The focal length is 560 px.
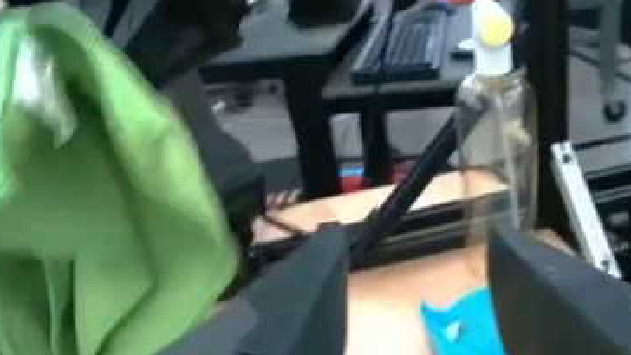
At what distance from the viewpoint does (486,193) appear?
0.563 meters

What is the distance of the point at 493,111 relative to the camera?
515 millimetres

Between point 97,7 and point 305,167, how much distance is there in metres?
0.812

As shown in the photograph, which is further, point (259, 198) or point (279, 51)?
point (279, 51)

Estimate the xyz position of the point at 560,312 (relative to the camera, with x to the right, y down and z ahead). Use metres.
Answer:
(0.034, 0.019, 0.074)

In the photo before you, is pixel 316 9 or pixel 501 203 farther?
pixel 501 203

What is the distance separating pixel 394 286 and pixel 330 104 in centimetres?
49.2

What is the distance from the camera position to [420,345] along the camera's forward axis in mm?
515

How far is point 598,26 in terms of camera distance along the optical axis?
2.622 m

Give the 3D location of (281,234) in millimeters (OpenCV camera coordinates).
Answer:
(-39, 69, 688)

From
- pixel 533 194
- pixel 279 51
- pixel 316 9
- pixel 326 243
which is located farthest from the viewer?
pixel 279 51

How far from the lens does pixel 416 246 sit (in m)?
0.634

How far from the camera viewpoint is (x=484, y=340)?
0.451 m

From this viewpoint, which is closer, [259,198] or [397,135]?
[259,198]

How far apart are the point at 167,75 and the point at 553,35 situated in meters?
0.430

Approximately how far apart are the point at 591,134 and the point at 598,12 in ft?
1.940

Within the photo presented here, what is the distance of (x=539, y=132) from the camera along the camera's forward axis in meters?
0.584

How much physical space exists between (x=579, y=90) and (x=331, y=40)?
2494 mm

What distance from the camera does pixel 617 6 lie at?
8.263 feet

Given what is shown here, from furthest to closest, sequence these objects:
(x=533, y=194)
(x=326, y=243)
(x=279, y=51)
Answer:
(x=279, y=51)
(x=533, y=194)
(x=326, y=243)

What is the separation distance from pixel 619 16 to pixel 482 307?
8.946ft

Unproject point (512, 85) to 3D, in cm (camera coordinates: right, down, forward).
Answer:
(18.2, -8.5, 50.1)

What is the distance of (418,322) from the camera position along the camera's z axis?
54.3cm
